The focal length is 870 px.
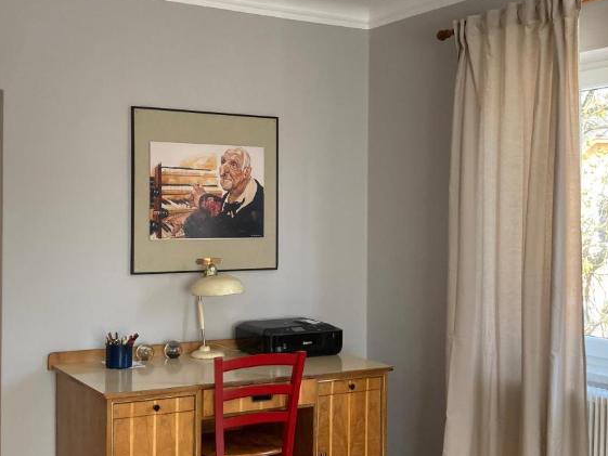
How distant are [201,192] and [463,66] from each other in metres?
1.40

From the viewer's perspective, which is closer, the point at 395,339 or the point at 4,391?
the point at 4,391

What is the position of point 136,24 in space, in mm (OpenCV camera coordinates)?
(-800, -970, 4147)

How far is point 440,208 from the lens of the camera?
14.1ft

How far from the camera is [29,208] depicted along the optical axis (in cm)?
389

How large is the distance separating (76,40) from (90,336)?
1.37 meters

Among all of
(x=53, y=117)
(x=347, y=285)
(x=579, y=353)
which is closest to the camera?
(x=579, y=353)

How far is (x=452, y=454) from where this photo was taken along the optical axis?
12.7ft

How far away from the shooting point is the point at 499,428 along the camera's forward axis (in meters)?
3.70

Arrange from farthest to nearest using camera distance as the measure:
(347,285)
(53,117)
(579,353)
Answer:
1. (347,285)
2. (53,117)
3. (579,353)

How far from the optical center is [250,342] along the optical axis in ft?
13.9

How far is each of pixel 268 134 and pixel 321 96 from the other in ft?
1.32

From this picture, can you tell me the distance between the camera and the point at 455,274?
3.90 m

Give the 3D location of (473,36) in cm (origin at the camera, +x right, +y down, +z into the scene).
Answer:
(75, -85, 383)

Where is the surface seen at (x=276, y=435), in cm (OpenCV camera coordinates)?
(-12, 94, 391)

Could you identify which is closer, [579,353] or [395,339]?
[579,353]

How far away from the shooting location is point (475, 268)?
381 centimetres

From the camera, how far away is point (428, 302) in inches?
172

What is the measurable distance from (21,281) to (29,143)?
617 millimetres

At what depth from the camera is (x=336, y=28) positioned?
472 centimetres

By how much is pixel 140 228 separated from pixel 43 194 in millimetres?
474

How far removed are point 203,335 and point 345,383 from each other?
73 centimetres

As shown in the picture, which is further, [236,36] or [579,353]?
[236,36]
